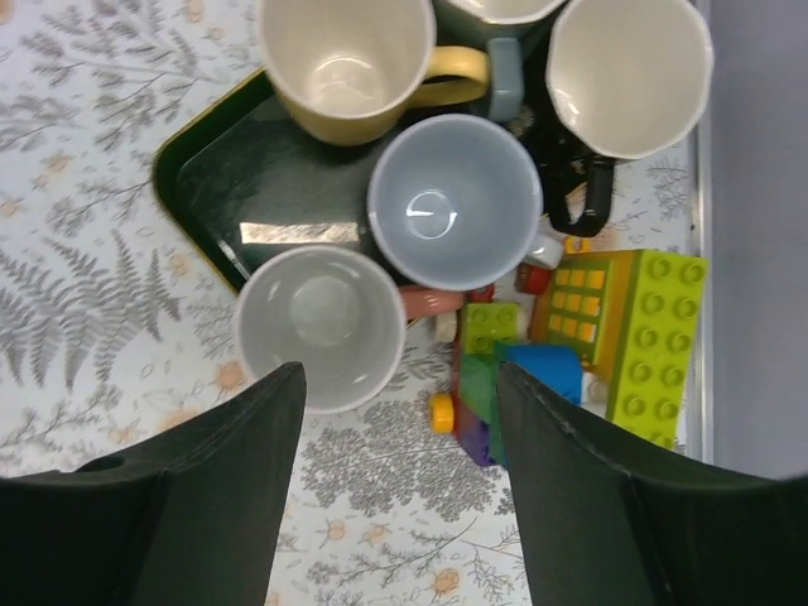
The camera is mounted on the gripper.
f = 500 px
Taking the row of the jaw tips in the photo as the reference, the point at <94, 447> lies below it.
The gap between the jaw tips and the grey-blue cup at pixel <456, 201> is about 182 mm.
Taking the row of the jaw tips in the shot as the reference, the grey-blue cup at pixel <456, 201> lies above it.
